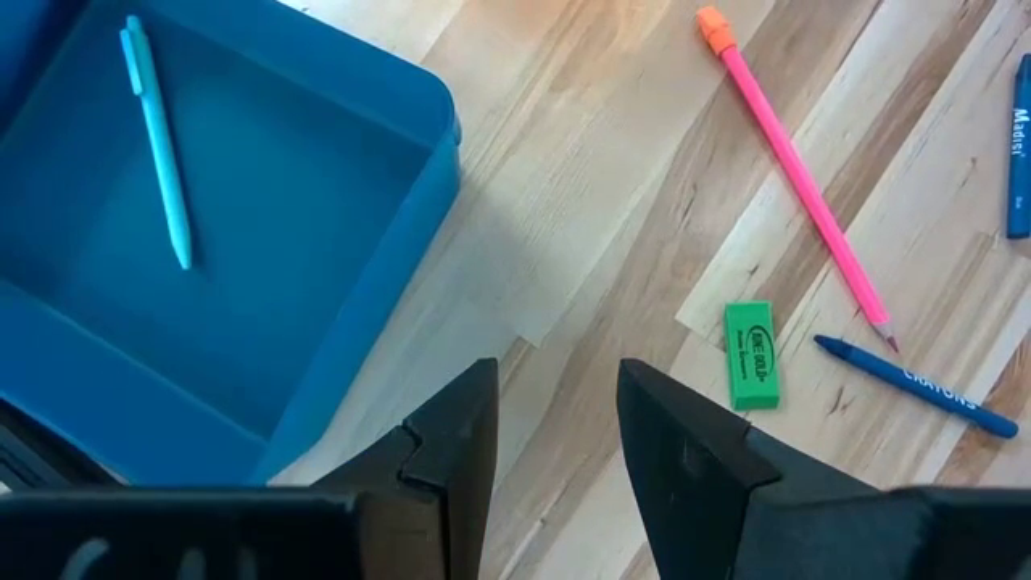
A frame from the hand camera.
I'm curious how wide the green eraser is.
2.1 cm
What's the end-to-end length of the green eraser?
4.8 cm
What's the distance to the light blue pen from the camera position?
26.3 cm
